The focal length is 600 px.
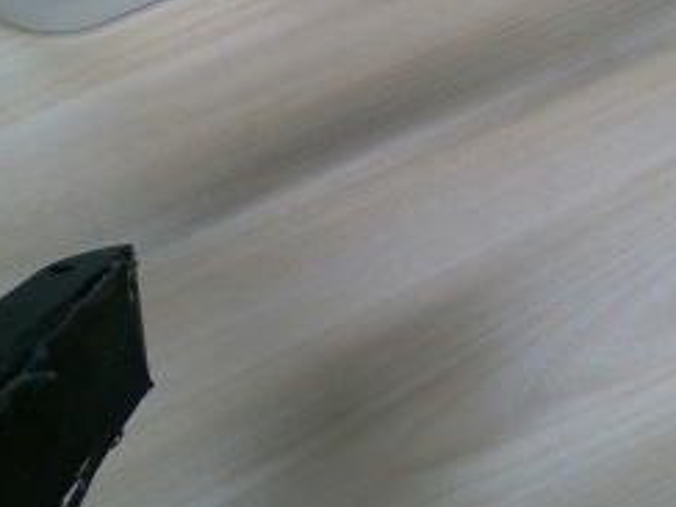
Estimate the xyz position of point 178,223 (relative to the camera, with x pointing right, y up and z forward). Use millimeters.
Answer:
(-40, 8, 155)

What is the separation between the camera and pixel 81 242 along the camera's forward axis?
15.4 cm

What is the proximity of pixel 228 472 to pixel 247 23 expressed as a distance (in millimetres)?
116

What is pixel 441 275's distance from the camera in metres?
0.155

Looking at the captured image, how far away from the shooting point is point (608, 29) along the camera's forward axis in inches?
6.47

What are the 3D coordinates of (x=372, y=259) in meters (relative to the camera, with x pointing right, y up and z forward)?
(0.009, -0.001, 0.155)

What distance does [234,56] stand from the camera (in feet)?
0.530

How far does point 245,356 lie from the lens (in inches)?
5.96

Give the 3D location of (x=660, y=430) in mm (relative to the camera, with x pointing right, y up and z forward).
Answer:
(83, -46, 151)

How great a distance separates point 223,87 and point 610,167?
0.107 meters

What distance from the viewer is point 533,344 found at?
153 millimetres

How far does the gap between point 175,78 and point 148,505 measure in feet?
0.349

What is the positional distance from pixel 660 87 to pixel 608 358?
0.256ft

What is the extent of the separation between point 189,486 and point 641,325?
0.397 ft

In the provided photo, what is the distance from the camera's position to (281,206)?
0.513ft

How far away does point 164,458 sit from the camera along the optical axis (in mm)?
148

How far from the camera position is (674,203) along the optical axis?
0.519ft

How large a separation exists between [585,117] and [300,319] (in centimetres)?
9.5
